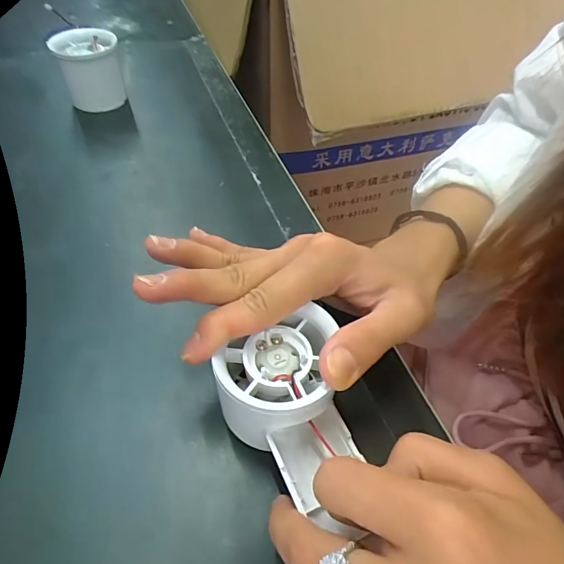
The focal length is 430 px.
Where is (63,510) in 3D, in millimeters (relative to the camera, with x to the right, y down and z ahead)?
(-186, 194, 363)

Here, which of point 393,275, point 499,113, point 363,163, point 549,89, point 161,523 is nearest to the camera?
point 393,275

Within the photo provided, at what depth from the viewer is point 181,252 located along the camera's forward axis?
0.196 metres

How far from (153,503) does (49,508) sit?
0.085 m

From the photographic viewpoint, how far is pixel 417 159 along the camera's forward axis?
615 mm

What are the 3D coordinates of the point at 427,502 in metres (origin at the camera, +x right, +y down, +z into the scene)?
(0.041, 0.063, 0.122)

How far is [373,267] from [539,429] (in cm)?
18.4

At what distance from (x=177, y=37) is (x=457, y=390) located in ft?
1.601

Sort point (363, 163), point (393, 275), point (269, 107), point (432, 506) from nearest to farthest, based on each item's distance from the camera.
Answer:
point (432, 506) → point (393, 275) → point (269, 107) → point (363, 163)

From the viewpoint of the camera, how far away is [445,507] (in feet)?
0.390

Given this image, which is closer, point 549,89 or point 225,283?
point 225,283

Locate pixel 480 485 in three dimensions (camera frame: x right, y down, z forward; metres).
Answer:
(0.065, 0.067, 0.140)

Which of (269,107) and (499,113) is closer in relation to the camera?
(499,113)

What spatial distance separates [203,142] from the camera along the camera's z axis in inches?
14.72

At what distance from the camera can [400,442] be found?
15.9cm

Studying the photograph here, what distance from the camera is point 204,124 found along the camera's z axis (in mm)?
391

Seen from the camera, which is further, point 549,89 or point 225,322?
point 549,89

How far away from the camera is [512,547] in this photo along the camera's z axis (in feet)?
0.391

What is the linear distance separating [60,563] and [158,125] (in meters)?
0.377

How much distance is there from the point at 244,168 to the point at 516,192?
0.204 metres

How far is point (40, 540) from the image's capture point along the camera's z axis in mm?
344

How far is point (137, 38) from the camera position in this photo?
1.650 feet

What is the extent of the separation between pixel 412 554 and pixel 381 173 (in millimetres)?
569
